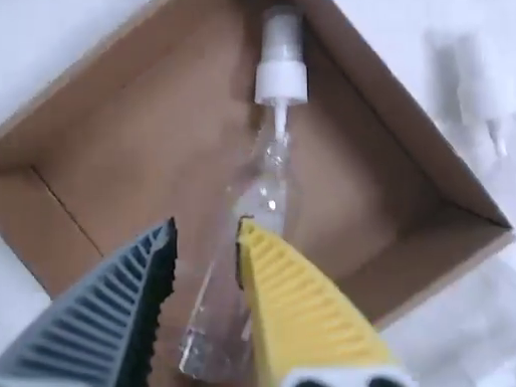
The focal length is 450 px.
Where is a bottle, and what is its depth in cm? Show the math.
Location: (263, 193)
Endpoints: (228, 188), (293, 207)
Size in the image = √((293 - 228)² + (207 - 188)²) = 68 px
Physical size ≈ 3.5 cm
Distance = focal length · physical size / size in the image = 450 · 3.5 / 68 = 23.2 cm
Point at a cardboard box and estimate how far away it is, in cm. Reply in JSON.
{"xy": [124, 146], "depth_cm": 24.3}
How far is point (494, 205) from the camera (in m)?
0.18
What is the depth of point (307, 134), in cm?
23.2
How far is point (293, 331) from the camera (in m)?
0.09
